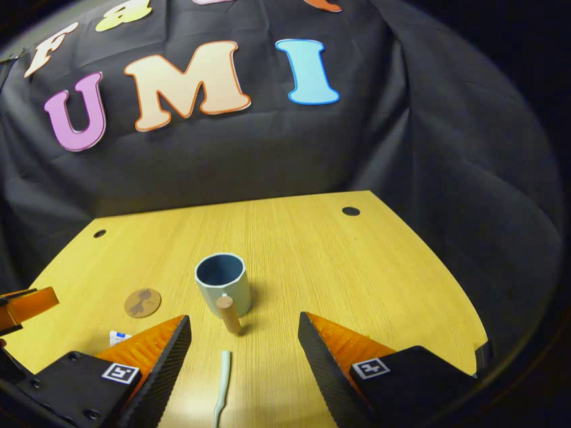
Next: depth of point (255, 148) minus depth of the coaster seen at (142, 302). Use cm. Roughly is fine.

About 33 cm

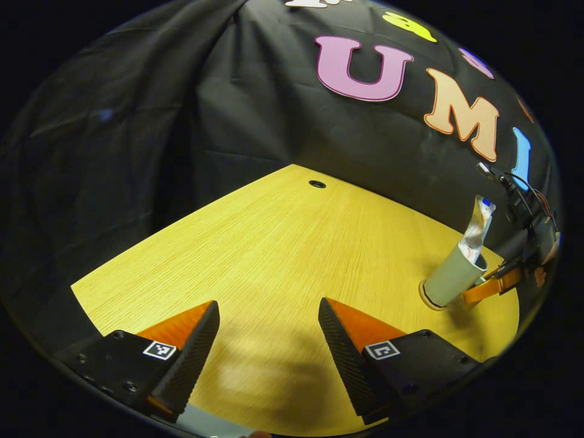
Next: depth of point (409, 257) minus depth of point (255, 369). Use cm. Roughly is fine.

About 23 cm

